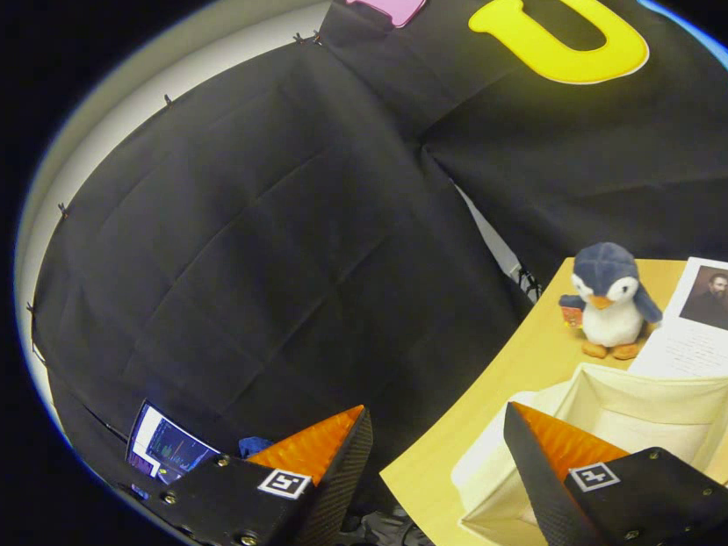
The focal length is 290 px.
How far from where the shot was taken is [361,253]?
3.063ft

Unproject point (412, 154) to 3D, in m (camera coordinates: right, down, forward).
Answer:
(0.148, -0.486, 0.944)

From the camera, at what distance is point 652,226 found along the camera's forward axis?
392 millimetres

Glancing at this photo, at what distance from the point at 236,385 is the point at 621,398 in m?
1.001

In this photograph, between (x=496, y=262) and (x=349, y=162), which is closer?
(x=349, y=162)

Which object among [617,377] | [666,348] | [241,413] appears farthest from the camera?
[241,413]

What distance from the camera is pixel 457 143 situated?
2.659 feet

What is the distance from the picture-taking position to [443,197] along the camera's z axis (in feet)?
3.222

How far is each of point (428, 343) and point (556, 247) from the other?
58.2cm

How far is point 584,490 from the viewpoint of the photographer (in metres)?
0.037

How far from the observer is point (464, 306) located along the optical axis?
3.282 ft

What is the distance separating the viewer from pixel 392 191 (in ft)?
3.093

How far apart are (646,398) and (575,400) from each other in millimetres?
85

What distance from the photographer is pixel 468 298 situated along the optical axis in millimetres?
1001

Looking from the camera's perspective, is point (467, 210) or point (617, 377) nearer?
point (617, 377)

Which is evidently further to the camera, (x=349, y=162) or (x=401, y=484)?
(x=349, y=162)

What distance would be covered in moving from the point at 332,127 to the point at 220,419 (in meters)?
1.203

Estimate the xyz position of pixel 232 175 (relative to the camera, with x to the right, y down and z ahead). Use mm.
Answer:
(-442, -358, 814)

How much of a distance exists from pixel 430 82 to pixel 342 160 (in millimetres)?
405

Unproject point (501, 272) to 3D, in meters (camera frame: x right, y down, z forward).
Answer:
(0.530, -0.008, 1.026)

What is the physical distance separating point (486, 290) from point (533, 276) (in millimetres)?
210

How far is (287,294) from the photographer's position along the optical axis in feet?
2.892

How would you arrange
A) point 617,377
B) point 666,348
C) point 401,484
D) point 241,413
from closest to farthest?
1. point 617,377
2. point 666,348
3. point 401,484
4. point 241,413
